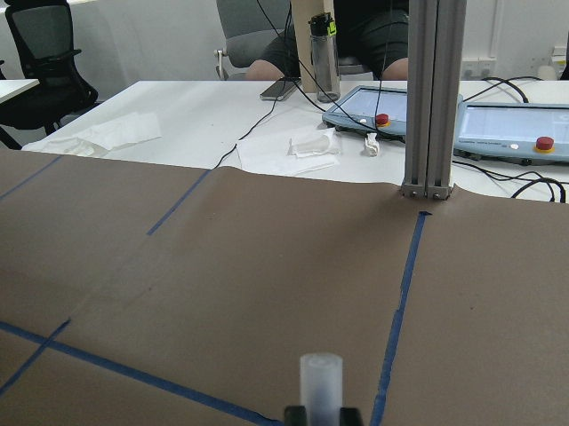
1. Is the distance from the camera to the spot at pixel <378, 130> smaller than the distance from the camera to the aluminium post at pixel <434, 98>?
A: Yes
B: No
B: No
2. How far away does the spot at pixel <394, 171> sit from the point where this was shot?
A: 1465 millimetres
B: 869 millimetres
B: 869 millimetres
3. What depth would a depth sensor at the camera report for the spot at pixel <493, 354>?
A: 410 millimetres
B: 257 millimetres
A: 410 millimetres
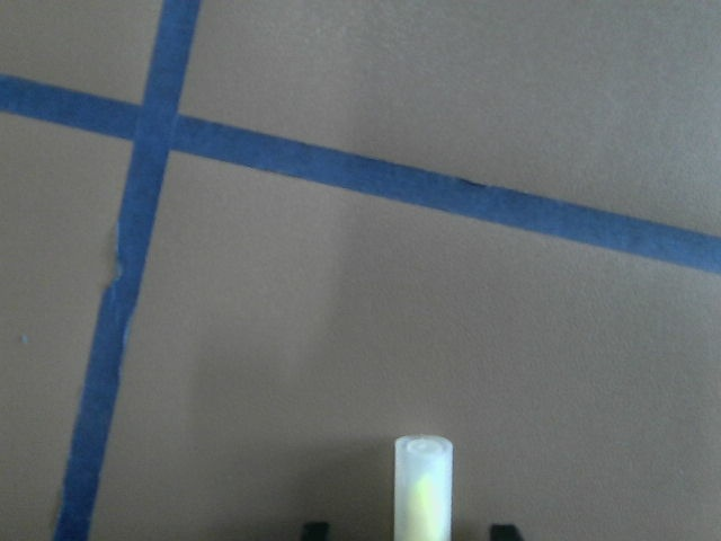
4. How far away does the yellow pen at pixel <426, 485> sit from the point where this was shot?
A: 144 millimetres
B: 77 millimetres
A: 144 millimetres
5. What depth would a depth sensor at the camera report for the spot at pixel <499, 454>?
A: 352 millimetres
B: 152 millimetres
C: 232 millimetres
B: 152 millimetres
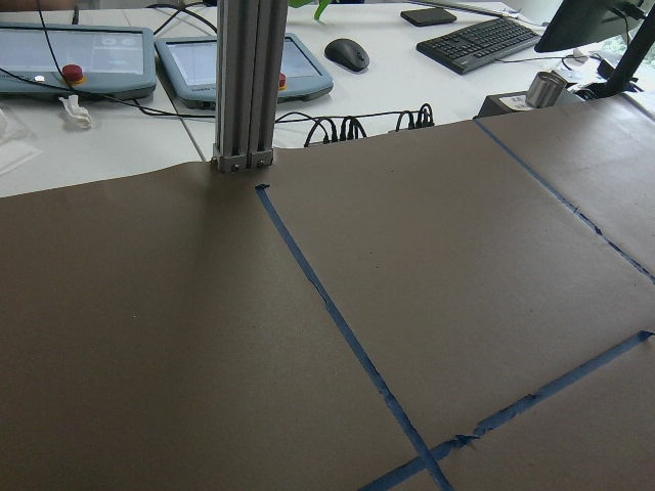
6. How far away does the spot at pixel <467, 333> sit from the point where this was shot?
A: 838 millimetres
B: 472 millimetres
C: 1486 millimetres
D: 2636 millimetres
B: 472 millimetres
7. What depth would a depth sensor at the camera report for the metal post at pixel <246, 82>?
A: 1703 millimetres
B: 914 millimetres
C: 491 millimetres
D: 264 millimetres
C: 491 millimetres
